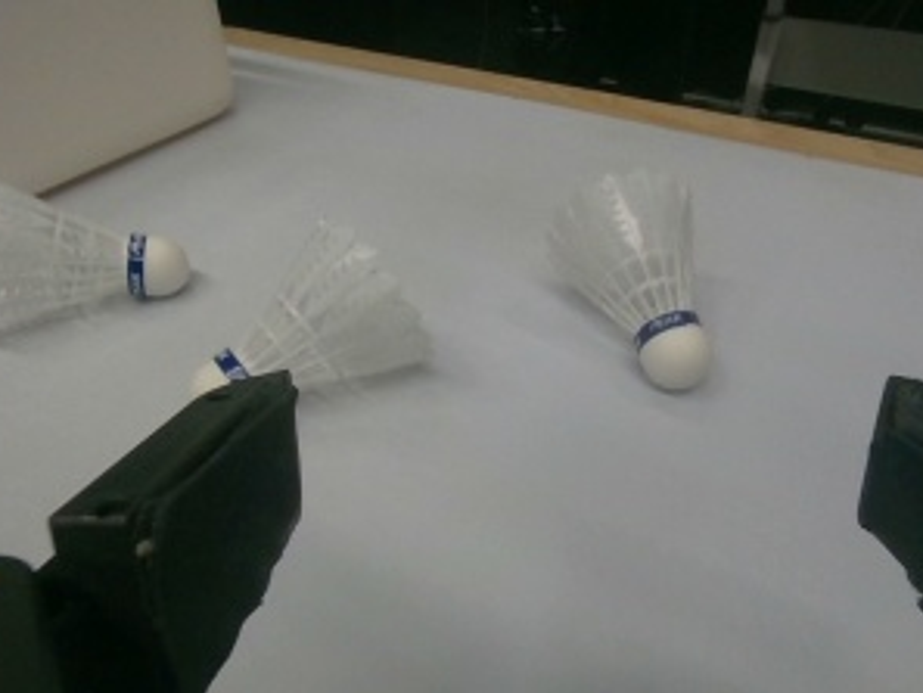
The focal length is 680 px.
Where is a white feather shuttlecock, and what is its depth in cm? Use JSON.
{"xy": [619, 231], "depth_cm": 25.5}
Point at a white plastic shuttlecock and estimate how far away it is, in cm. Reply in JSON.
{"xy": [38, 262], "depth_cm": 25.7}
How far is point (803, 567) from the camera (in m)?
0.20
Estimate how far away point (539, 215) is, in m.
0.35
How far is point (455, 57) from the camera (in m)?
1.55
